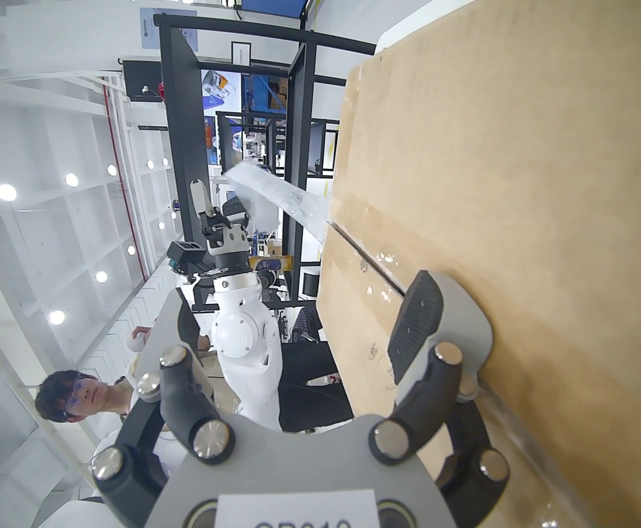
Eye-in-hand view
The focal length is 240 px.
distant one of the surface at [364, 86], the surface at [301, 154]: surface at [301, 154]
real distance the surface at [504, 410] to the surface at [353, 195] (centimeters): 15.0
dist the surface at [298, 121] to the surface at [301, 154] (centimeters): 11.7
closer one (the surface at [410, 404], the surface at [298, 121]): surface at [410, 404]
